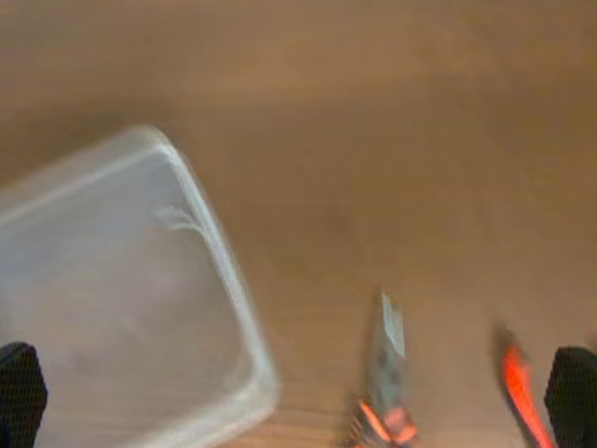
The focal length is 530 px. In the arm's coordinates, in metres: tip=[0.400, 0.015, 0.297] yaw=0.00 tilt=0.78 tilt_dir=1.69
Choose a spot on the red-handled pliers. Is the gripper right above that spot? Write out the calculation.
Red-handled pliers: pixel (384, 426)
Where the gripper would land: (343, 370)
Error right in the picture ≈ 0.027 m
Error up in the picture ≈ -0.036 m
Picture right, in the arm's axes = (cos(yaw), sin(yaw)) = (cos(0.00), sin(0.00)) = (1.000, 0.000)
Picture up, in the arm's axes = (-sin(yaw), cos(yaw)) = (0.000, 1.000)
Move = error right × picture right + error up × picture up = 0.027 × (1.000, 0.000) + (-0.036) × (0.000, 1.000) = (0.027, -0.036) m
Goal = tip + move = (0.400, 0.015) + (0.027, -0.036) = (0.427, -0.021) m
Distance to move = √(0.027² + (-0.036)²) = 0.045 m
Lined up (within 0.02 m)? 0.045 ≥ 0.02, so no
